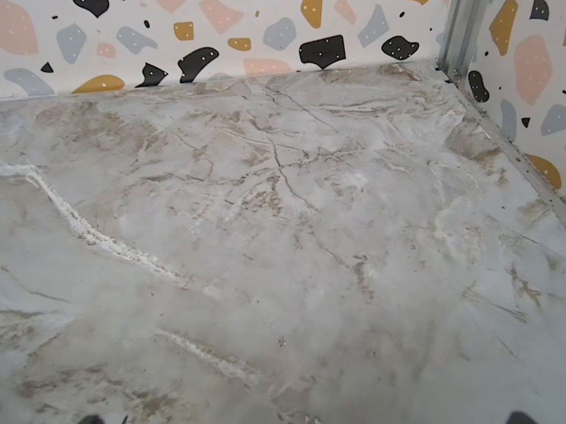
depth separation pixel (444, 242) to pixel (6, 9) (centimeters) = 13
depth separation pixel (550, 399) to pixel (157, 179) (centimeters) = 13
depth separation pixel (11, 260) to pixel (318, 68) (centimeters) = 21
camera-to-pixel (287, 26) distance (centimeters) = 46
